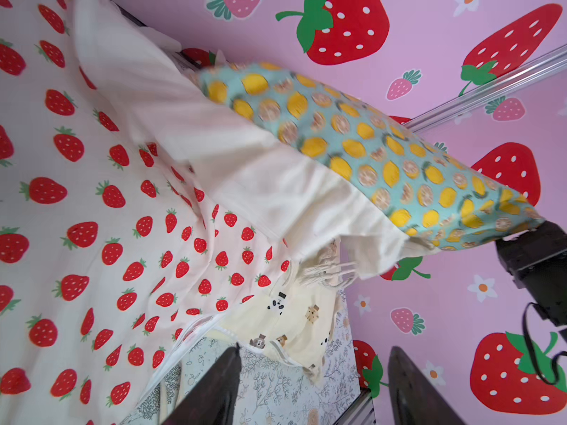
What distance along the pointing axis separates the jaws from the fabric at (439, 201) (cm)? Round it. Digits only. 18
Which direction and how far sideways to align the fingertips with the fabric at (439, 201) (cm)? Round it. 13 right
